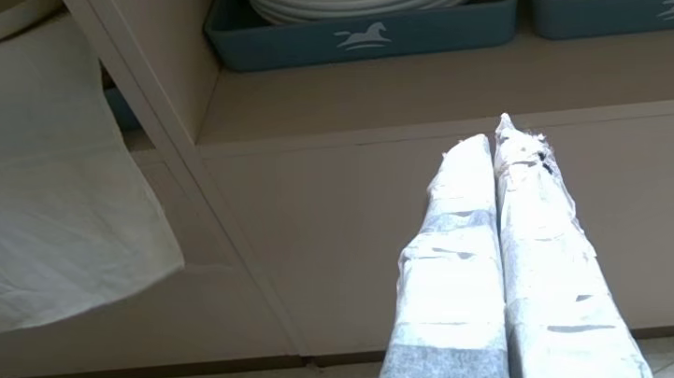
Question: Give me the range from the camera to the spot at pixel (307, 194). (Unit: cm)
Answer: 52.0 cm.

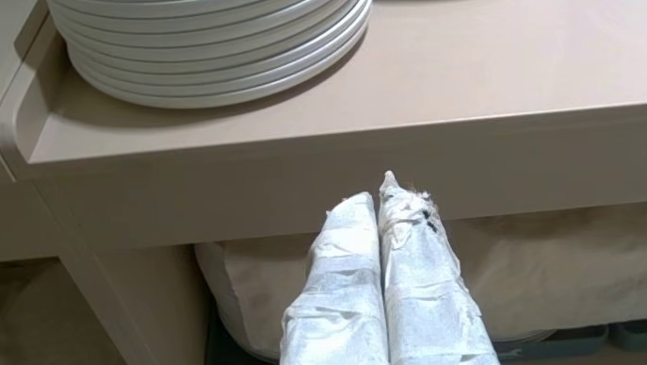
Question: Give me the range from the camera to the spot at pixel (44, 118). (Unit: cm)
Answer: 43.9 cm.

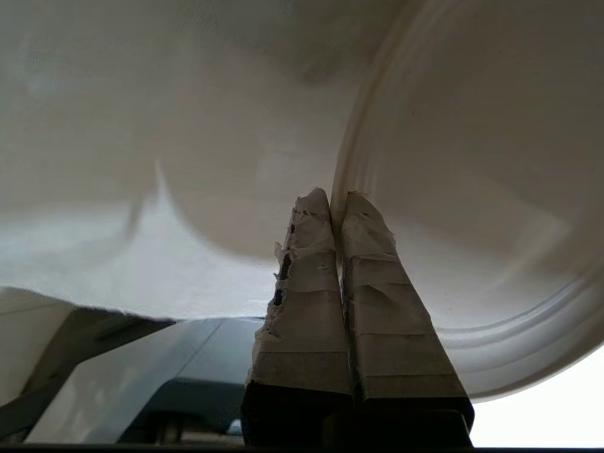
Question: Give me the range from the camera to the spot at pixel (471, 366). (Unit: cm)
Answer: 19.5 cm.

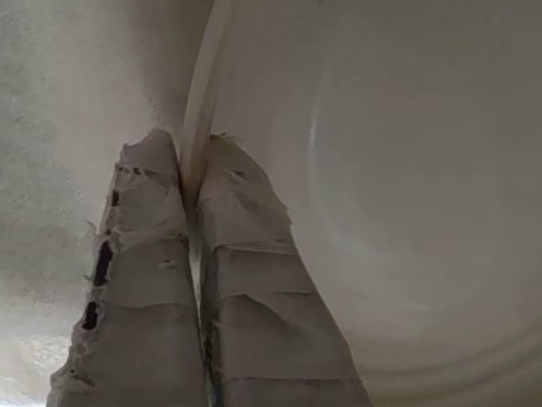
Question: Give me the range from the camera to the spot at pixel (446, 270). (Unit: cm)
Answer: 20.6 cm.

